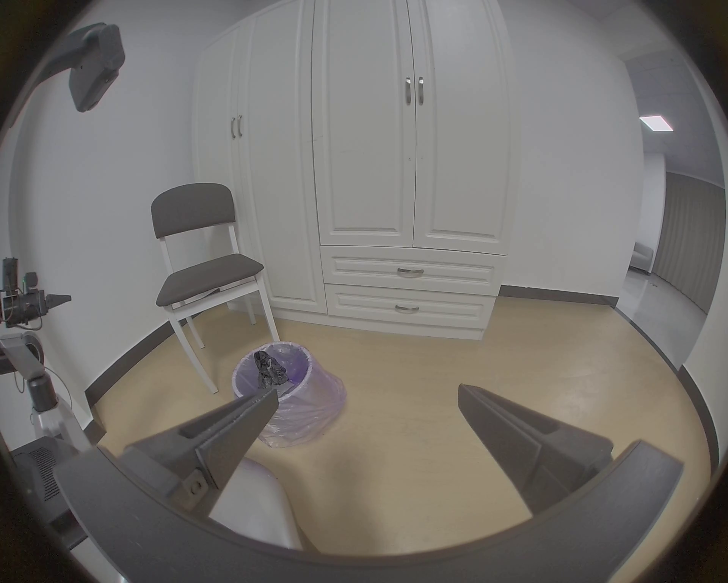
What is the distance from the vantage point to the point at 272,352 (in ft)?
1.871

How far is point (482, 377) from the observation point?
27.42 inches

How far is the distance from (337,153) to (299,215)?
0.305 m

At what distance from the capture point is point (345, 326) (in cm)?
103.7

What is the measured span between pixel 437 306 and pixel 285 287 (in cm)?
76.9

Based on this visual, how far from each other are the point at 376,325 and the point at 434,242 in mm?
491

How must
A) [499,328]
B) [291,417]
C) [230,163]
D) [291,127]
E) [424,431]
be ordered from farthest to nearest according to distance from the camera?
[499,328]
[230,163]
[291,127]
[424,431]
[291,417]

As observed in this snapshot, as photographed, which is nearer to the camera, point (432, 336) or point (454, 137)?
point (454, 137)

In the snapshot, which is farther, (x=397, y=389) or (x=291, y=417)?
(x=397, y=389)

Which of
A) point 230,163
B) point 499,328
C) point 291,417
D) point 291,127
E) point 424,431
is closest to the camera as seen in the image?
point 291,417

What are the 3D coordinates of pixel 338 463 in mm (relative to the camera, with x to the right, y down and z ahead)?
(-73, 488, 450)

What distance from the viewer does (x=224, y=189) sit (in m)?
0.747

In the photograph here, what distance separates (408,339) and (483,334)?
377 mm

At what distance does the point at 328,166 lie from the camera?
68.8cm

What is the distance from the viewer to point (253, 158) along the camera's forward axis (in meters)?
0.719

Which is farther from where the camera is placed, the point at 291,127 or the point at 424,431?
the point at 291,127

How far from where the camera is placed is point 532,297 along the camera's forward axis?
1.222 meters

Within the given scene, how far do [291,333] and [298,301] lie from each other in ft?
0.579

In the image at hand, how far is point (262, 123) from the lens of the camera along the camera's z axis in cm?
63.6

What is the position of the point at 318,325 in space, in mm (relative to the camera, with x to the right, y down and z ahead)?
(-249, 184, 1071)

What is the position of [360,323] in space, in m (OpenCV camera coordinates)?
(-0.016, 0.163, 1.005)

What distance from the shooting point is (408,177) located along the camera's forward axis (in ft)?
2.129

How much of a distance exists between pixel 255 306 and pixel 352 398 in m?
0.843
